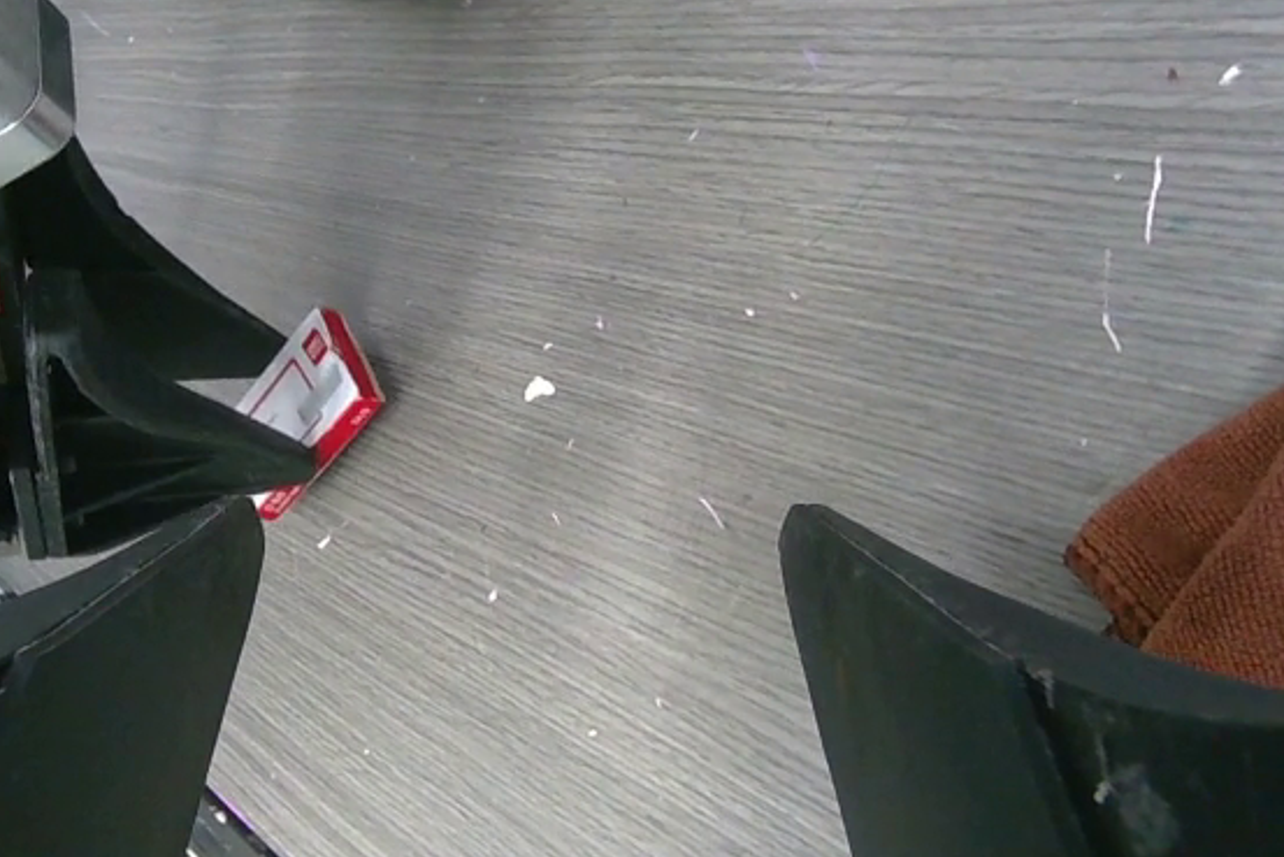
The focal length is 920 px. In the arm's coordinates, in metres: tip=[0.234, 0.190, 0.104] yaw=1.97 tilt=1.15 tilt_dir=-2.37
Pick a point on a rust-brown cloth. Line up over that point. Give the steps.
Rust-brown cloth: pixel (1180, 553)
Spot straight below the gripper: (759, 528)
Gap right in the image ≈ 0.086 m
Gap up in the image ≈ -0.006 m
Image right, in the arm's axes = (cos(yaw), sin(yaw)) = (cos(1.97), sin(1.97)) = (-0.389, 0.921)
Image up, in the arm's axes = (-sin(yaw), cos(yaw)) = (-0.921, -0.389)
Move = gap right × image right + gap up × image up = 0.086 × (-0.389, 0.921) + (-0.006) × (-0.921, -0.389) = (-0.028, 0.082) m
Goal = tip + move = (0.234, 0.190) + (-0.028, 0.082) = (0.206, 0.272) m
Length of the move = √((-0.028)² + 0.082²) = 0.087 m
Already lined up (within 0.02 m)? 0.087 ≥ 0.02, so no
